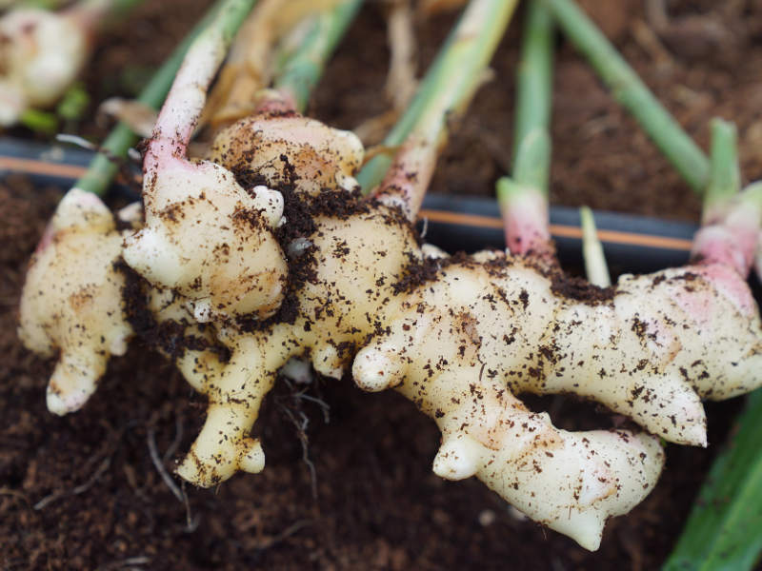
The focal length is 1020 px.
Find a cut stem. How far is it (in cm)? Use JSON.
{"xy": [721, 171], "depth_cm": 35.3}
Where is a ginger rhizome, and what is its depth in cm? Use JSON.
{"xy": [478, 352], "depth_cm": 29.7}
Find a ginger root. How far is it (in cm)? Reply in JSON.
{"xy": [75, 299], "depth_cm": 31.0}
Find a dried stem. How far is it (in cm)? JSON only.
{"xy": [593, 251], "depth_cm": 33.9}
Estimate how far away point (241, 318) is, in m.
0.294
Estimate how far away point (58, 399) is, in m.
0.311
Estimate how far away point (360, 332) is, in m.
0.300
